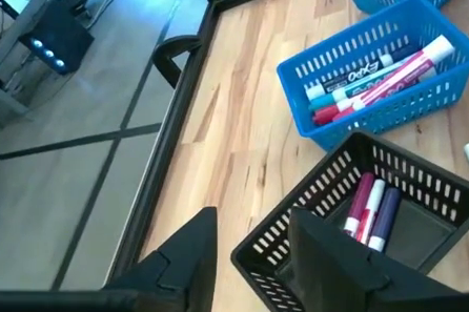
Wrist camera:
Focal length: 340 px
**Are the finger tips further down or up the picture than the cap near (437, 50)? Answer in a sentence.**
In the picture, the finger tips appear further down.

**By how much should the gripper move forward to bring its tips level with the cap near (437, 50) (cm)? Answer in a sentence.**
Along the tool axis, the cap near (437, 50) sits beyond the tool tip by 20.4 centimeters.

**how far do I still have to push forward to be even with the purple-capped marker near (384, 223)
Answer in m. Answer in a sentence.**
For the fingertips to be even with the purple-capped marker near (384, 223), the arm must advance 0.145 meters.

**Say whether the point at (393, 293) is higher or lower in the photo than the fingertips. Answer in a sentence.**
In the photo, the point at (393, 293) appears lower than the fingertips.

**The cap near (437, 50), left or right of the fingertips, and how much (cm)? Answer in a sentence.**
I need to move sideways to line up with the cap near (437, 50), and the move is 16.9 centimeters to the right.

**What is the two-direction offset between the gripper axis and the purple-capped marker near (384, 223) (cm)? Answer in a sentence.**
The in-plane displacement from the gripper axis to the purple-capped marker near (384, 223) amounts to 11.9 centimeters to the right and 8.2 centimeters down.

